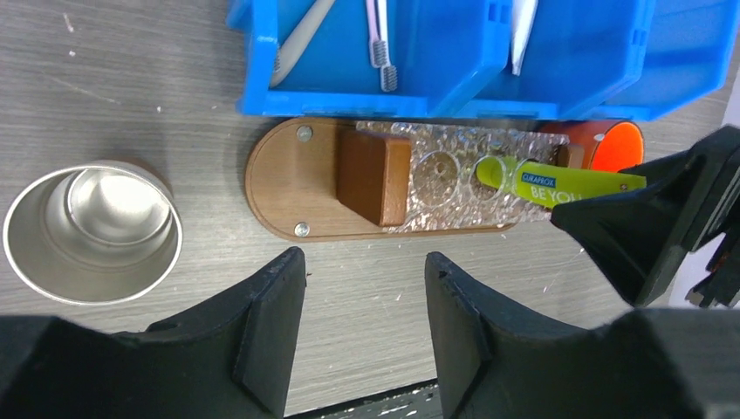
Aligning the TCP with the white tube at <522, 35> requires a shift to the right.
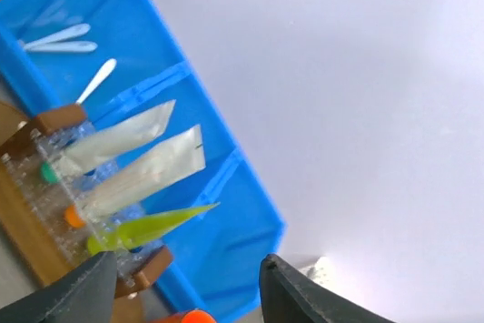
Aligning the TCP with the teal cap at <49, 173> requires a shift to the left.
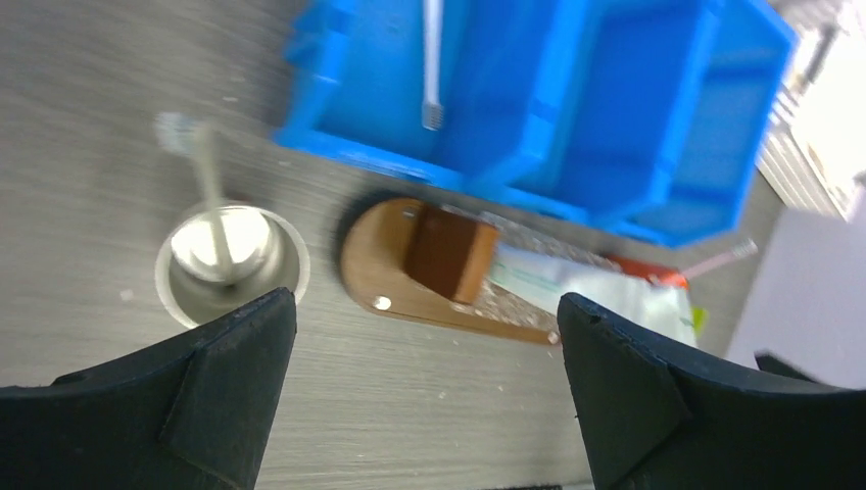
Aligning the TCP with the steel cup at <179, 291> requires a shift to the left.
